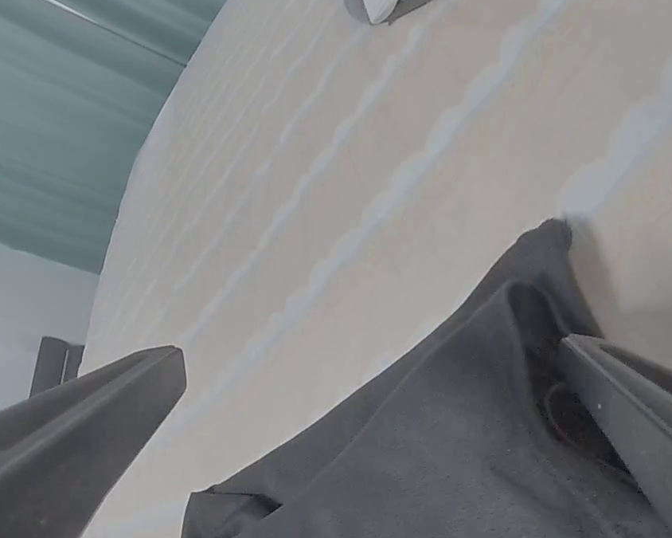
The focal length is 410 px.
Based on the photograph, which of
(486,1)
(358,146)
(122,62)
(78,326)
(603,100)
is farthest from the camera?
(78,326)

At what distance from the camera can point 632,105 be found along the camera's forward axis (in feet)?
0.37

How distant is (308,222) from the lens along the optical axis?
274 mm

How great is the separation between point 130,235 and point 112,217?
1382mm

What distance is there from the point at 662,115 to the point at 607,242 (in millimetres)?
46

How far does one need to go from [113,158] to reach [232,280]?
1807 millimetres

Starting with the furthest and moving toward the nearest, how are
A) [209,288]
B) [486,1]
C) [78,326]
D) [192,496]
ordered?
[78,326], [209,288], [192,496], [486,1]

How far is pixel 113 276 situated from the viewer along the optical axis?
0.98 metres

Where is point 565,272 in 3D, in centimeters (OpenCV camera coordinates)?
(7.1, 0.4, 12.0)

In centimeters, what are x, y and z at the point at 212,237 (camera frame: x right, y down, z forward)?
(-12.8, -3.0, 42.9)

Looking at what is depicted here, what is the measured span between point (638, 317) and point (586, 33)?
111 millimetres

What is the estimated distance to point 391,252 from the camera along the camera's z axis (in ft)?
0.67

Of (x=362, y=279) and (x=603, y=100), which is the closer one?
(x=603, y=100)

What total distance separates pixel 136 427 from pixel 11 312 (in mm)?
2696

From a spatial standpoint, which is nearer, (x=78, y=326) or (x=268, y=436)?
(x=268, y=436)

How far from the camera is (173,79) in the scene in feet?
4.93

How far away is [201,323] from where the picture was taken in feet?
1.28

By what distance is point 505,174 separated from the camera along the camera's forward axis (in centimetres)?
15.6

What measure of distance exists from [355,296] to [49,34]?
1756 mm

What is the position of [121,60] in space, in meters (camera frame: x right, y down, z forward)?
(-0.877, -0.770, 1.398)

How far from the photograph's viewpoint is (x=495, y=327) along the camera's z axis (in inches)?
4.76

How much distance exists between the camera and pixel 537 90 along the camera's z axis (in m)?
0.15

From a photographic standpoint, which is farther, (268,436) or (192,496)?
(192,496)
